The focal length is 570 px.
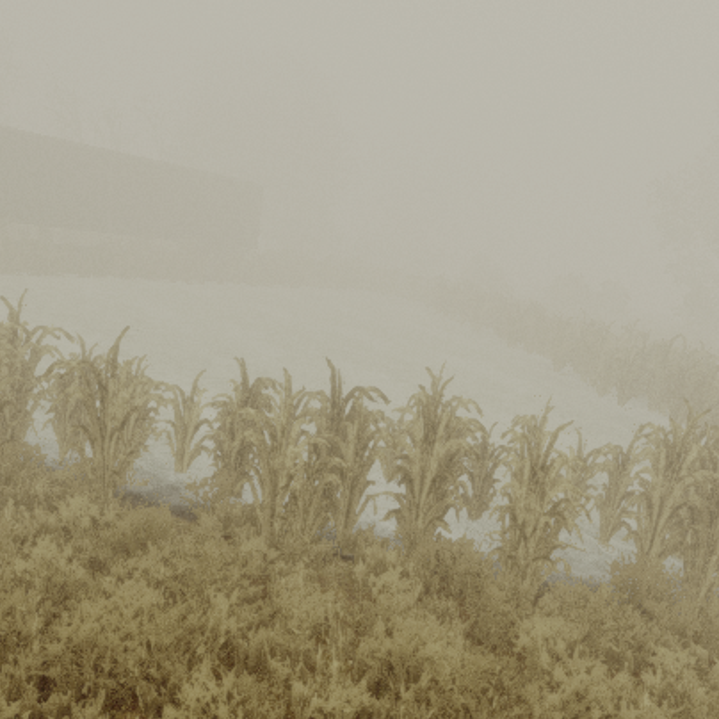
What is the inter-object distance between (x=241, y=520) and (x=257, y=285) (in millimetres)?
27746

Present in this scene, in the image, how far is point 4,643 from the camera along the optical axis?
12.0ft

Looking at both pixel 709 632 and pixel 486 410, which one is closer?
pixel 709 632

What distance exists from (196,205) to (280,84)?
26.1 meters

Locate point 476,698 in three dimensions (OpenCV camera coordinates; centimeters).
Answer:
(80, 233, 373)

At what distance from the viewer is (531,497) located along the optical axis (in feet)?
17.9

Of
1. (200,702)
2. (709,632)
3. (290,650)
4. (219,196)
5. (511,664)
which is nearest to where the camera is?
(200,702)

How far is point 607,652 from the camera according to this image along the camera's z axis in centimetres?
476

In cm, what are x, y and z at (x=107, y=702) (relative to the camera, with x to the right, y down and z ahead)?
(-169, 230, 368)

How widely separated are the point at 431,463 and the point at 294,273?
96.3 feet

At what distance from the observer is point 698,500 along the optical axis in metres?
5.94

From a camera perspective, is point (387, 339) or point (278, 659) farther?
point (387, 339)

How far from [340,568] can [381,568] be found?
0.51 metres

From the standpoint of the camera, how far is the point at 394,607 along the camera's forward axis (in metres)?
4.65

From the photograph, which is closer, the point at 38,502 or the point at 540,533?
the point at 540,533

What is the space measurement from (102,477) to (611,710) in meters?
5.22

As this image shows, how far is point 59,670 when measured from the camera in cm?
358

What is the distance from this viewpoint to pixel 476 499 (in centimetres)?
731

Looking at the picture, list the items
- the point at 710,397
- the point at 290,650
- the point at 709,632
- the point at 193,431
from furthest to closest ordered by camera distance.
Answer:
the point at 710,397
the point at 193,431
the point at 709,632
the point at 290,650

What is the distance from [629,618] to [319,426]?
3.58 metres
